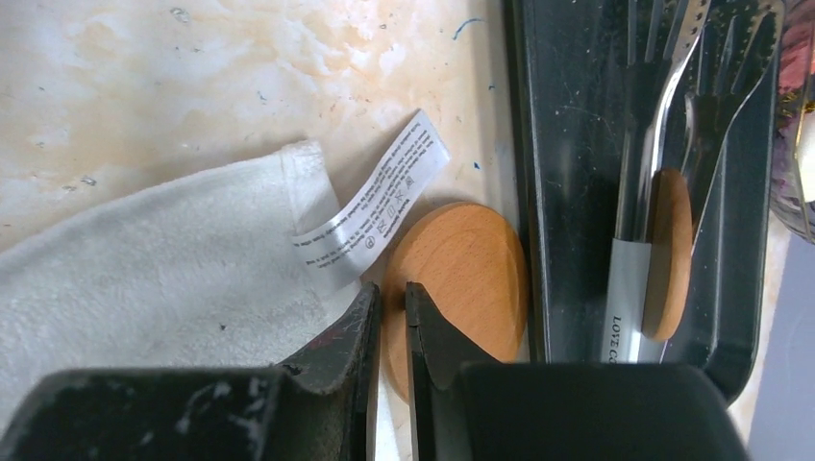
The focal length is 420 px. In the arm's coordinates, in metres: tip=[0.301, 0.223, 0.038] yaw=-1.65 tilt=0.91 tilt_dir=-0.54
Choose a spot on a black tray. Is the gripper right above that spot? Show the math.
Black tray: pixel (564, 37)
Spot straight below the gripper: (387, 286)
Offset right in the image ≈ 0.102 m
Offset up in the image ≈ 0.113 m
Image right, in the arm's axes = (cos(yaw), sin(yaw)) = (cos(-1.65), sin(-1.65)) = (-0.079, -0.997)
Image up, in the arm's axes = (-sin(yaw), cos(yaw)) = (0.997, -0.079)
Move = offset right × image right + offset up × image up = 0.102 × (-0.079, -0.997) + 0.113 × (0.997, -0.079) = (0.105, -0.111) m
Goal = tip + move = (0.301, 0.223) + (0.105, -0.111) = (0.406, 0.112) m
Distance to move = √(0.105² + (-0.111)²) = 0.153 m
Lined up (within 0.02 m)? 0.153 ≥ 0.02, so no
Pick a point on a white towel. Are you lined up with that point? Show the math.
White towel: pixel (162, 280)
Spot straight below the gripper: (387, 286)
Offset right in the image ≈ -0.072 m
Offset up in the image ≈ 0.008 m
Image right, in the arm's axes = (cos(yaw), sin(yaw)) = (cos(-1.65), sin(-1.65)) = (-0.079, -0.997)
Image up, in the arm's axes = (-sin(yaw), cos(yaw)) = (0.997, -0.079)
Move = offset right × image right + offset up × image up = -0.072 × (-0.079, -0.997) + 0.008 × (0.997, -0.079) = (0.014, 0.071) m
Goal = tip + move = (0.301, 0.223) + (0.014, 0.071) = (0.315, 0.294) m
Distance to move = √(0.014² + 0.071²) = 0.072 m
Lined up (within 0.02 m)? 0.072 ≥ 0.02, so no
